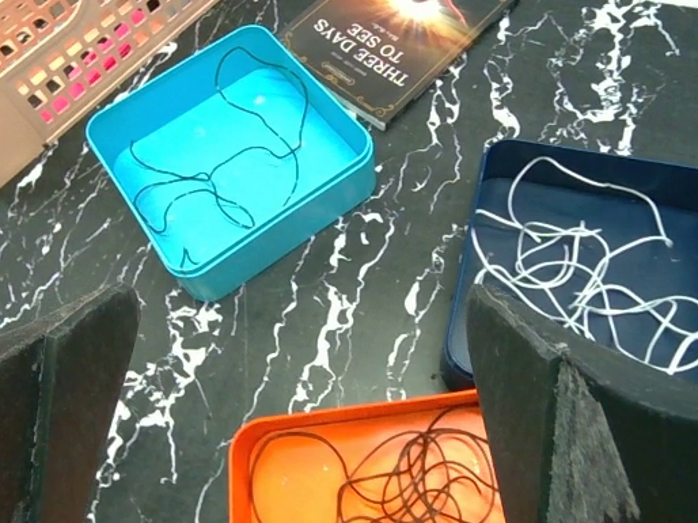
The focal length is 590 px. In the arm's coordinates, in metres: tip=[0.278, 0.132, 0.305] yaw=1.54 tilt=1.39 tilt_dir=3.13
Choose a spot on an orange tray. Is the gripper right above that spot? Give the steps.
Orange tray: at (393, 499)
Spot straight below the gripper: (372, 460)
Gap right in the picture ≈ 0.013 m
Gap up in the picture ≈ -0.025 m
Picture right, in the arm's axes = (cos(yaw), sin(yaw)) = (cos(1.54), sin(1.54)) = (0.031, 1.000)
Picture up, in the arm's axes = (-sin(yaw), cos(yaw)) = (-1.000, 0.031)
Move = gap right × picture right + gap up × picture up = 0.013 × (0.031, 1.000) + (-0.025) × (-1.000, 0.031) = (0.025, 0.012) m
Goal = tip + move = (0.278, 0.132) + (0.025, 0.012) = (0.303, 0.144) m
Distance to move = √(0.025² + 0.012²) = 0.028 m
Lined up (within 0.02 m)? 0.028 ≥ 0.02, so no
